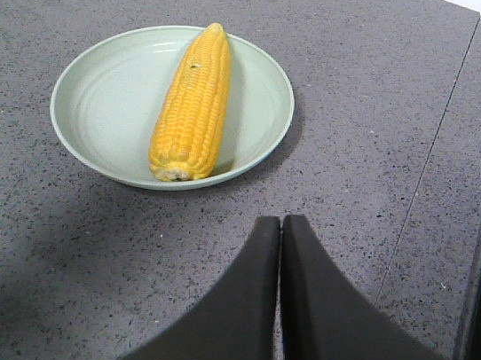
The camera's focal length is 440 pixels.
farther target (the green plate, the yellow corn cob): The green plate
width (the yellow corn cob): 4.6 cm
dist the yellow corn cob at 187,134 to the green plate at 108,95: 11.5 cm
